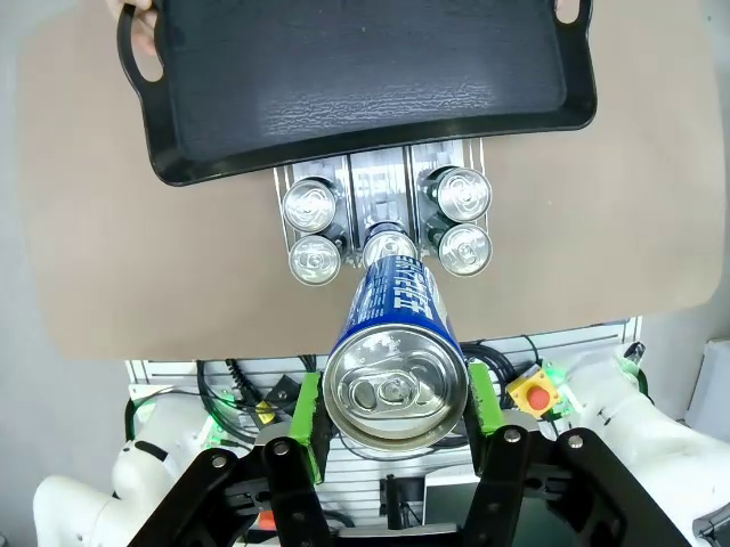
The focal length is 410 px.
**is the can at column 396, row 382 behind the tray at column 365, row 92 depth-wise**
No

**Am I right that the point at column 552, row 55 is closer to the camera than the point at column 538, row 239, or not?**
Yes

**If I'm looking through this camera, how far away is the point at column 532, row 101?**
31.8 centimeters

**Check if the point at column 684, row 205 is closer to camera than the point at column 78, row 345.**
Yes

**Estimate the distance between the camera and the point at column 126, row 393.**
160.2 centimeters

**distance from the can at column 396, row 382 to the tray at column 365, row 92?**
26.7 centimeters

